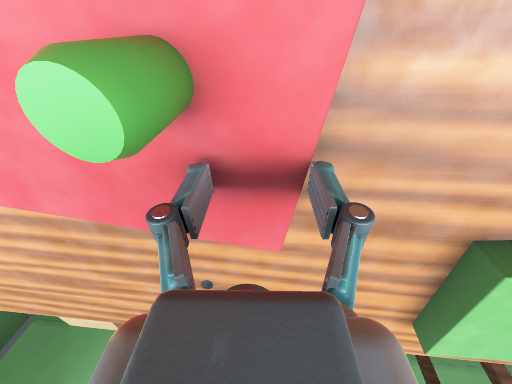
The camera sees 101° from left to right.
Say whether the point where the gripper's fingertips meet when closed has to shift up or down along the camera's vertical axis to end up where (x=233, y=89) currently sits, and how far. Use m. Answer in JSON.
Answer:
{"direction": "up", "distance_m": 0.052}

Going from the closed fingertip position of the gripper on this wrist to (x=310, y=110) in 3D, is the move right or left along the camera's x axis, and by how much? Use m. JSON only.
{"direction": "right", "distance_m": 0.028}

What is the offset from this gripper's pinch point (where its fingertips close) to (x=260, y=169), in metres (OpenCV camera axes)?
(0.001, -0.012, 0.008)

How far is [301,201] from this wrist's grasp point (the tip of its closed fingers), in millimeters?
125

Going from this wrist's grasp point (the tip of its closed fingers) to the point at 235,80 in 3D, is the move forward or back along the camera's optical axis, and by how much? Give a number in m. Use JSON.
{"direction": "back", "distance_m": 0.024}

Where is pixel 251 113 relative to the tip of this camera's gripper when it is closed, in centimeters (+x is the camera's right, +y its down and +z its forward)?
(-0.5, -4.1, -1.4)

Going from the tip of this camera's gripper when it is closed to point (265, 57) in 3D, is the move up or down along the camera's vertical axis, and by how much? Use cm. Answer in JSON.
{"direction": "up", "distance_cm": 6.2}

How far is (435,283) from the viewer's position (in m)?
0.322

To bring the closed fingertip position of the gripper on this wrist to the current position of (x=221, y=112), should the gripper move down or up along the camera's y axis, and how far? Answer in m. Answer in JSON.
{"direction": "up", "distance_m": 0.042}

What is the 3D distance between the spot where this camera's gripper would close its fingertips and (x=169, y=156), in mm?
66

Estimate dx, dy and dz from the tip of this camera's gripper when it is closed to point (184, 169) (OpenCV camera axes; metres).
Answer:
(-0.053, -0.012, 0.015)

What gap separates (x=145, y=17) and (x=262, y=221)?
143mm

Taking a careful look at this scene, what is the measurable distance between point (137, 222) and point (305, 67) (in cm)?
18.3

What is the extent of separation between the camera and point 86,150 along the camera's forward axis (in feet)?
0.251

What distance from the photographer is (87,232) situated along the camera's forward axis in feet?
1.094

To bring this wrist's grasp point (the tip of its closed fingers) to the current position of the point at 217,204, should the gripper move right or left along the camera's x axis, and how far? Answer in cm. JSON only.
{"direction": "left", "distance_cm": 3.3}

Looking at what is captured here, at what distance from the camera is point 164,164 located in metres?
0.151

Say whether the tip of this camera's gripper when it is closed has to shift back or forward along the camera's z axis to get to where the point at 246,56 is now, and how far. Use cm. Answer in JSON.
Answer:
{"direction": "back", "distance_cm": 3.2}

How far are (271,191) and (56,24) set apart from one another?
0.146 meters

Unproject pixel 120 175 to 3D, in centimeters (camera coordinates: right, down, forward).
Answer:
(-10.3, -1.2, 16.1)
